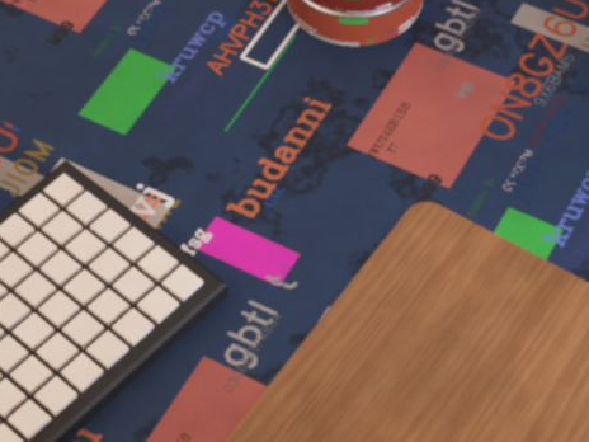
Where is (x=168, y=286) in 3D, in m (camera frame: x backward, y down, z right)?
(-0.956, 0.036, -0.069)

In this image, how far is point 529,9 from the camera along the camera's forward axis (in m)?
1.09

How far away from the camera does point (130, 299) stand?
95.2 cm

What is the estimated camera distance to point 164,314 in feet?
3.10

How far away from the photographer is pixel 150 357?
93.9 cm

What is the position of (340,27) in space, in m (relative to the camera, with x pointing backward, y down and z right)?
(-1.058, -0.117, 0.028)

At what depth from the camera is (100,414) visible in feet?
3.05

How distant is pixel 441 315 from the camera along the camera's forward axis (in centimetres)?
96.3

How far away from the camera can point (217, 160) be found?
1028 mm

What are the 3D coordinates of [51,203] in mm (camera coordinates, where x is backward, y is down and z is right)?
(-990, -10, -138)

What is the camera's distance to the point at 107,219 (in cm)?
98.3

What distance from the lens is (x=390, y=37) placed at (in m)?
1.07
